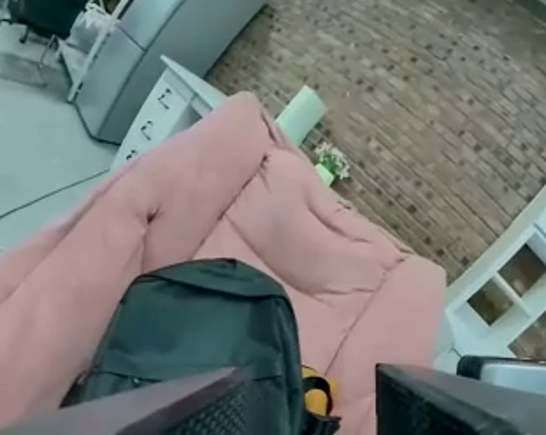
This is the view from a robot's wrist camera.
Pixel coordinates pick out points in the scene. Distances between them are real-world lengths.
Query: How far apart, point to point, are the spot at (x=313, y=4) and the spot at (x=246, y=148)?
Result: 1710mm
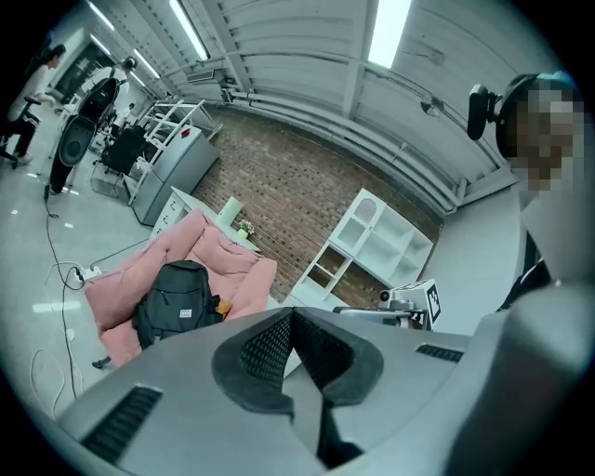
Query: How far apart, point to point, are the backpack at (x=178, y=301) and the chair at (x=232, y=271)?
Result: 354mm
